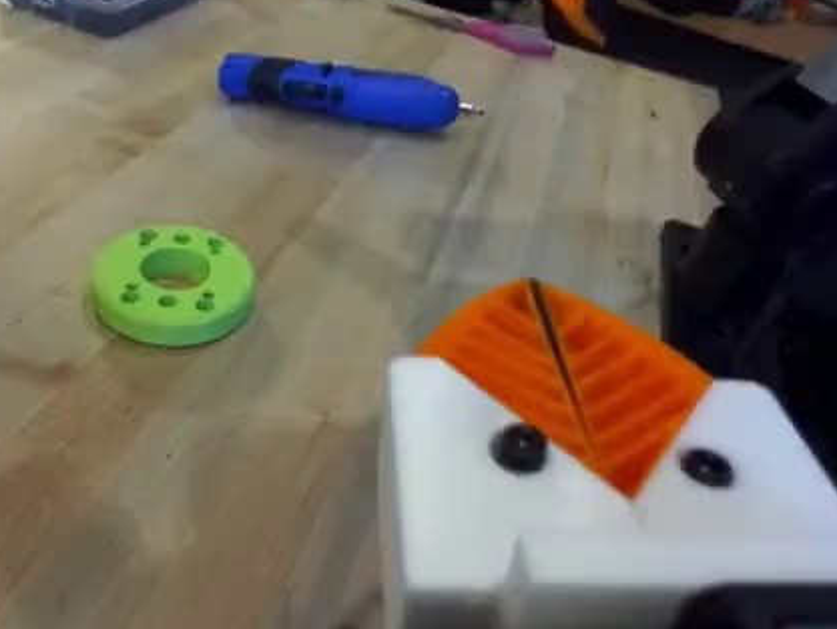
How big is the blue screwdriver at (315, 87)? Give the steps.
Real size ~ 23.8 cm
Endpoints: (220, 72), (474, 114)
Size in the image = sqrt((474 - 220)**2 + (114 - 72)**2) = 257 px
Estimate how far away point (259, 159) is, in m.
0.556
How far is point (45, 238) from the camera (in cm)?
43.6
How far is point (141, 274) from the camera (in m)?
0.404
